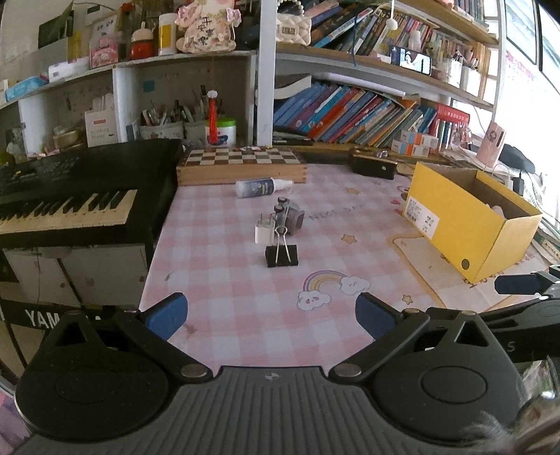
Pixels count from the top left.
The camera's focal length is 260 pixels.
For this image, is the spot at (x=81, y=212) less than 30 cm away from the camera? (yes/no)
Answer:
No
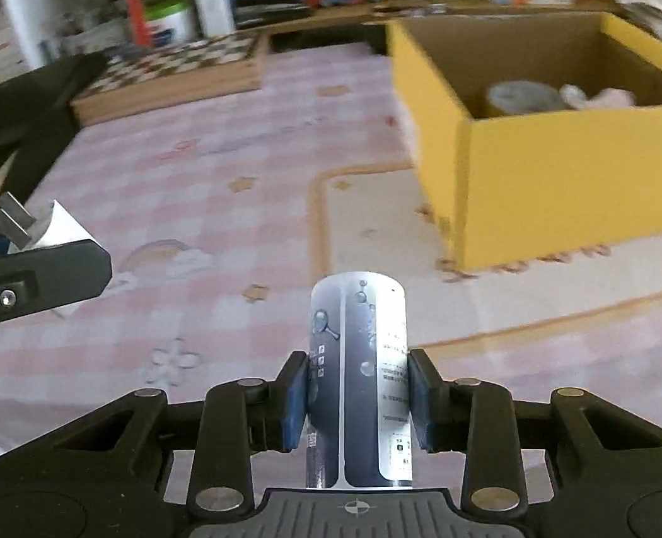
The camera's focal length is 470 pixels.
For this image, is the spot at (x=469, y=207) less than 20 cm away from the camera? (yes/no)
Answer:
No
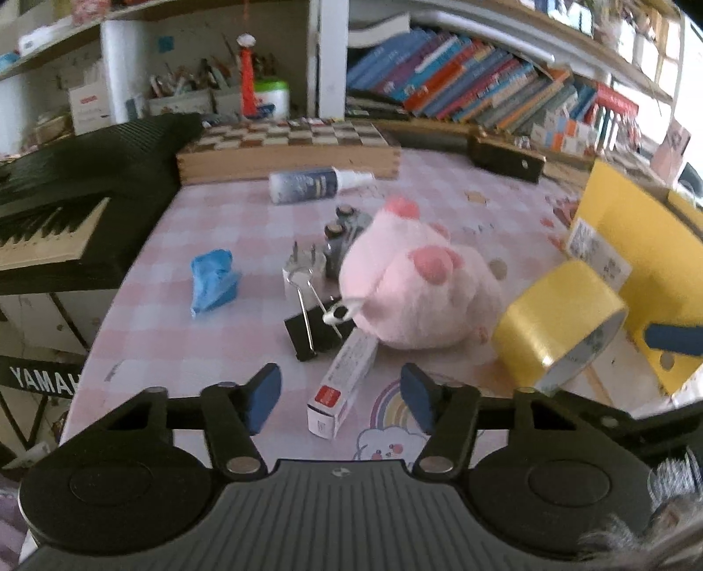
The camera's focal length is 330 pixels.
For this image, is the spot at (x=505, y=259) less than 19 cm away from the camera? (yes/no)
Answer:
No
